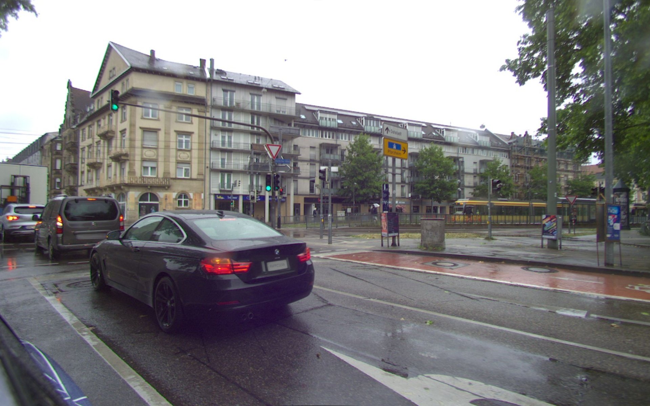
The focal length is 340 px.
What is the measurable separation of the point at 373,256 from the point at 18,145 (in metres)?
30.0

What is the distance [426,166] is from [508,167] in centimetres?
2885

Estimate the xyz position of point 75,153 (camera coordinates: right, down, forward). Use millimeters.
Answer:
(-42030, -8166, 58055)

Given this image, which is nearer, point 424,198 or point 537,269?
point 537,269

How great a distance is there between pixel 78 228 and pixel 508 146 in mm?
82397

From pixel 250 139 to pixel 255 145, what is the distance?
956 mm

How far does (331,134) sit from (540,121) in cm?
3651

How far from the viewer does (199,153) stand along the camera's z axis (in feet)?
145

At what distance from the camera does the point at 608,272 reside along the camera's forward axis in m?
7.91

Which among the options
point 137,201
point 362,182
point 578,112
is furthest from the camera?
point 362,182

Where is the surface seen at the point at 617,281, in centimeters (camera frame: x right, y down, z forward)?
(666, 174, 756)

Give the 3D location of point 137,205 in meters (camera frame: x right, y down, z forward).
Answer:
(-22.28, 0.49, 41.21)

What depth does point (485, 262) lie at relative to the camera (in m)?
9.60

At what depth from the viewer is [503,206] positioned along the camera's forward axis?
44.9 metres

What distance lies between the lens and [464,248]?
12038mm

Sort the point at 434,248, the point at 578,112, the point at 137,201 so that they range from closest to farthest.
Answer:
the point at 434,248
the point at 578,112
the point at 137,201

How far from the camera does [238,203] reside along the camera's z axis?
50154mm

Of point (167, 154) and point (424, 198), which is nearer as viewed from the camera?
point (167, 154)

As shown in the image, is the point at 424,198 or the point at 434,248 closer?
the point at 434,248

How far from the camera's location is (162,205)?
42242mm

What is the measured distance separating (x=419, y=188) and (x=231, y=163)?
31065 mm

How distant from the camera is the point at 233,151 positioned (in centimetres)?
4622

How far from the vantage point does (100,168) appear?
48.2 m
